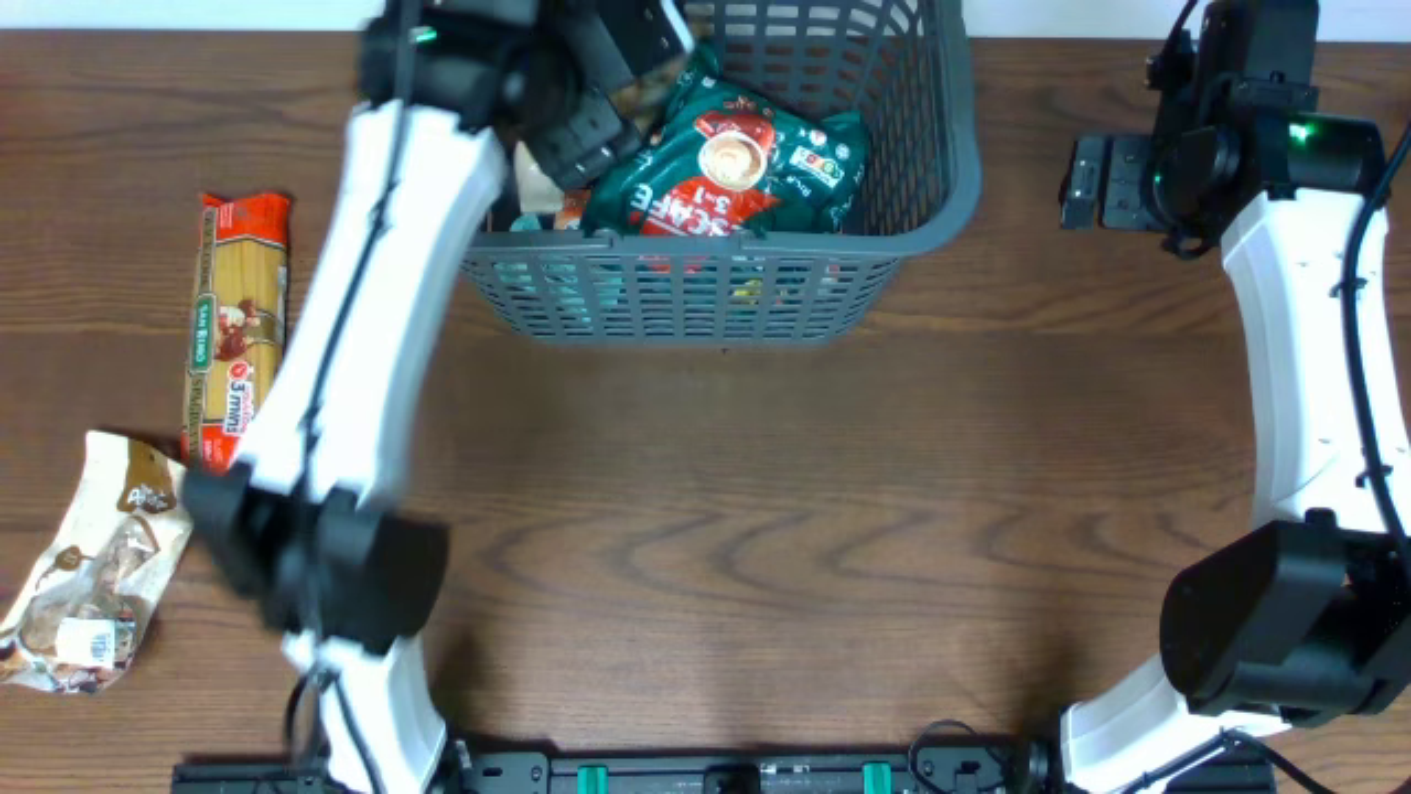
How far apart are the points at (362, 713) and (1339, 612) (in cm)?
51.5
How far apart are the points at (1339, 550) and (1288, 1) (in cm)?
32.0
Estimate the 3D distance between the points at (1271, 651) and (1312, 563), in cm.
5.5
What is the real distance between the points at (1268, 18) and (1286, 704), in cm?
36.9
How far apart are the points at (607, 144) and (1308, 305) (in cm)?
41.9
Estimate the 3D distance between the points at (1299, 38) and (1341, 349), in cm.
20.4
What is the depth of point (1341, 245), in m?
0.491
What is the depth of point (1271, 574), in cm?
43.1
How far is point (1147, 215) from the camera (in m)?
0.700
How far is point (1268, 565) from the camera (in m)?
0.433
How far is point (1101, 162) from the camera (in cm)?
71.9
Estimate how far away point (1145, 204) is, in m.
0.696
